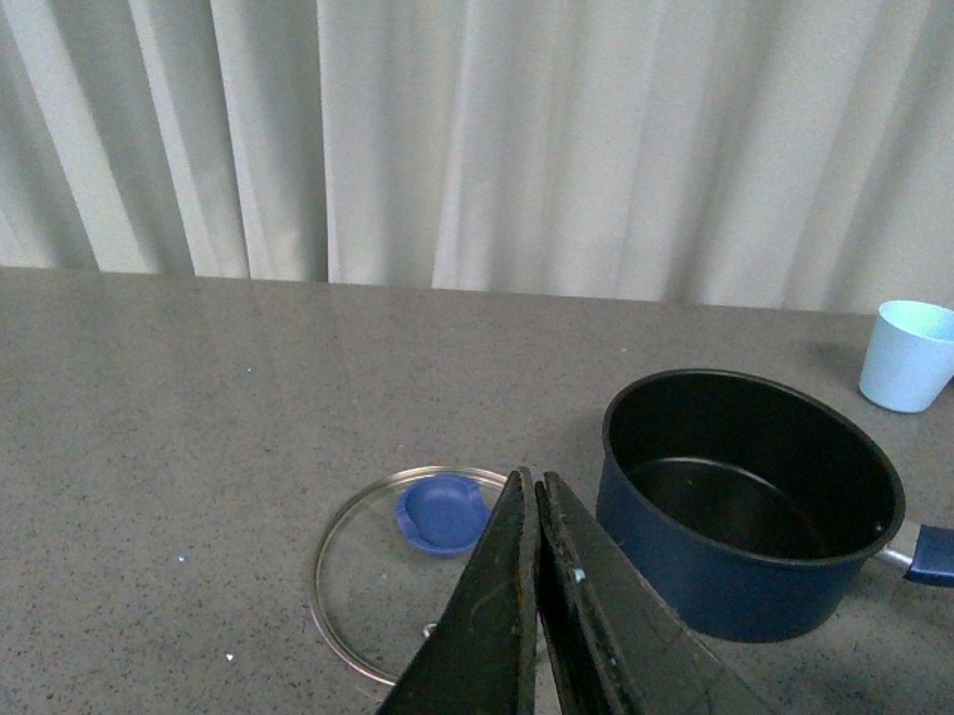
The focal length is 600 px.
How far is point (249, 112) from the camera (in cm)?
60.7
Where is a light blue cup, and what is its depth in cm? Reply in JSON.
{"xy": [910, 361], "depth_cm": 50.8}
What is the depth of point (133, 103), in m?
0.65
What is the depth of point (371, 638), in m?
0.34
